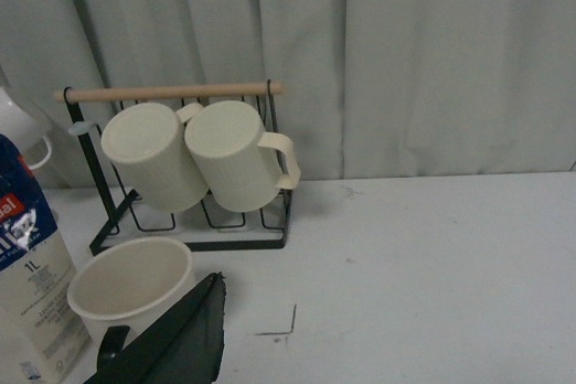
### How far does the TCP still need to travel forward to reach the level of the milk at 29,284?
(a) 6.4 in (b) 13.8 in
a

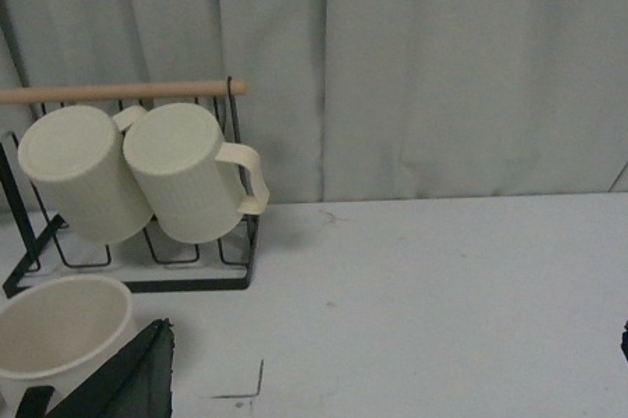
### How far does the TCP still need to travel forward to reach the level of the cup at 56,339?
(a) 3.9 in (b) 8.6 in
b

